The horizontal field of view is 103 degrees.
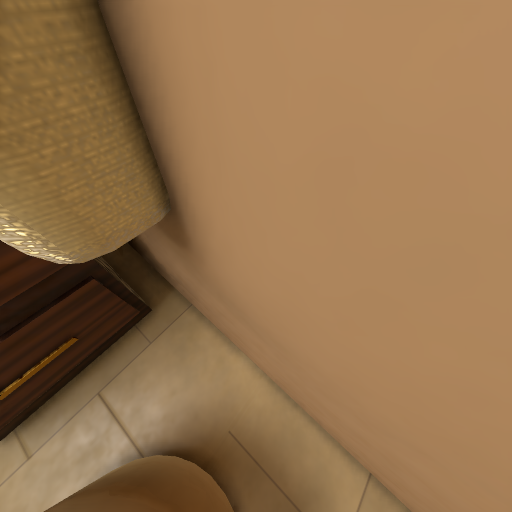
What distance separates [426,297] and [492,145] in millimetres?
69

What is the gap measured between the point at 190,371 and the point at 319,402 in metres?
0.478

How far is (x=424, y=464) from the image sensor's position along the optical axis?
10.03 inches

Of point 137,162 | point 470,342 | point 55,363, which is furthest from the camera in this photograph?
point 55,363

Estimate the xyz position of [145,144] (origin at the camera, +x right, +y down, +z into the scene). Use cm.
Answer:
(-9.7, -9.8, 17.9)

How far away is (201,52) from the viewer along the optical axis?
93mm

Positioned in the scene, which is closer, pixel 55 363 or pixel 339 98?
pixel 339 98

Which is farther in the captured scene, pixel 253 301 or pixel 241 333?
pixel 241 333

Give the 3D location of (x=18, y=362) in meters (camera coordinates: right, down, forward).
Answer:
(-0.555, 0.249, 0.476)

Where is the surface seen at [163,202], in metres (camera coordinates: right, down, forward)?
(-0.105, -0.061, 0.231)

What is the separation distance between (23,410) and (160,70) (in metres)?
0.965

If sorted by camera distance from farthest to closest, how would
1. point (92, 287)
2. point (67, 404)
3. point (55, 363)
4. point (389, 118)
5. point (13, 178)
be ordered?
1. point (67, 404)
2. point (55, 363)
3. point (92, 287)
4. point (13, 178)
5. point (389, 118)

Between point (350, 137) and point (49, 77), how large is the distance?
0.165 m

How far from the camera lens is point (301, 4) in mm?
62

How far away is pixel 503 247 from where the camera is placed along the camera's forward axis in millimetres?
68

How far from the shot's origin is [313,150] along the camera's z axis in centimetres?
8.9

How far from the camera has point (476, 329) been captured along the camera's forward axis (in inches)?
3.65

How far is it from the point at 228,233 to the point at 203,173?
2.32 inches

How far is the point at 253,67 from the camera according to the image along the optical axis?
8.3 centimetres

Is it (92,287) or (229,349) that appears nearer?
(92,287)

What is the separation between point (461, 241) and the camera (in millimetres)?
74

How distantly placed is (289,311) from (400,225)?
15.7 centimetres

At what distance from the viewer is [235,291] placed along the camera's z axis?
0.308 meters
